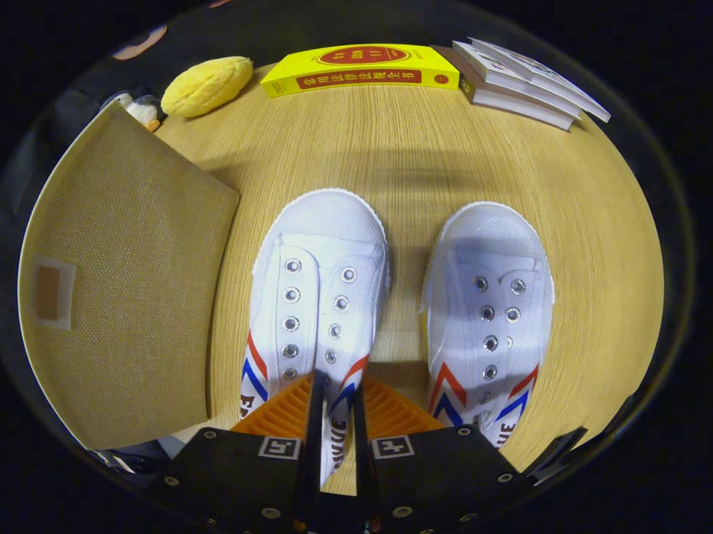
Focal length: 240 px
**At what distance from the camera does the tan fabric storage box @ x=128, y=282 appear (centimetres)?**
9.8 centimetres or so.

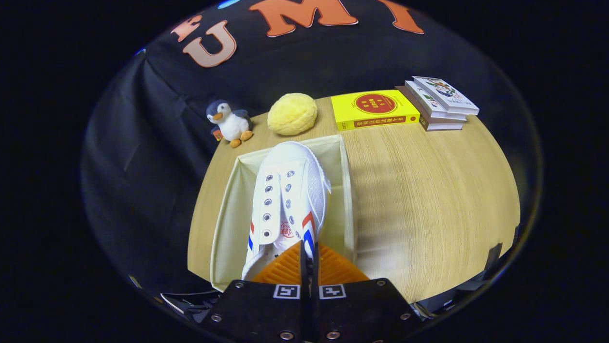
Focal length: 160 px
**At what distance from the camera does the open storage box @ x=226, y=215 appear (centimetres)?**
22.6 centimetres or so.

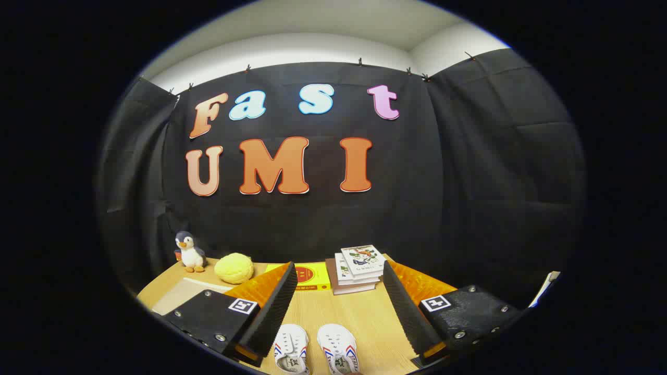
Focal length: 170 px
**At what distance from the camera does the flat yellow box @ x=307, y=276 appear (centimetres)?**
59.5 centimetres or so.

